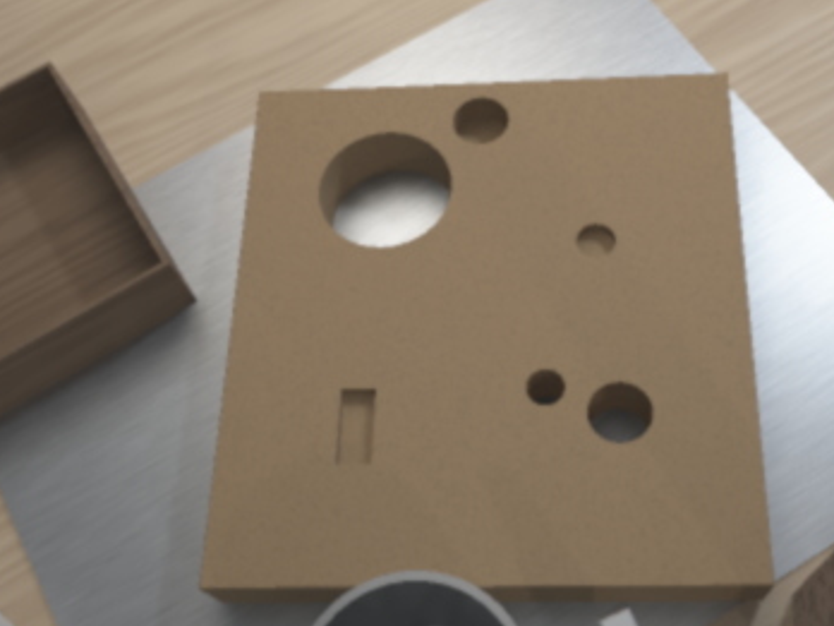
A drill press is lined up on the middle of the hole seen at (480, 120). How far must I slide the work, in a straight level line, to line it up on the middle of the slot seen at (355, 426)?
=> 131 mm
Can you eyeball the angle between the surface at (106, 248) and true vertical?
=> 90°
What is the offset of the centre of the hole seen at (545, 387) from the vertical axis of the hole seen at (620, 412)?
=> 27 mm
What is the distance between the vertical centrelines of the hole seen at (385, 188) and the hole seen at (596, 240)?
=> 83 mm
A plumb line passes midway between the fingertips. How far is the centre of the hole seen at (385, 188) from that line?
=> 239 mm
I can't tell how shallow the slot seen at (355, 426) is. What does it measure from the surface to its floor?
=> 5 mm
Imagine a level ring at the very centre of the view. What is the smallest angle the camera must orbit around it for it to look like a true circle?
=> 29°
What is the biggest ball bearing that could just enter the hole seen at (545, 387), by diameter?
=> 14 mm
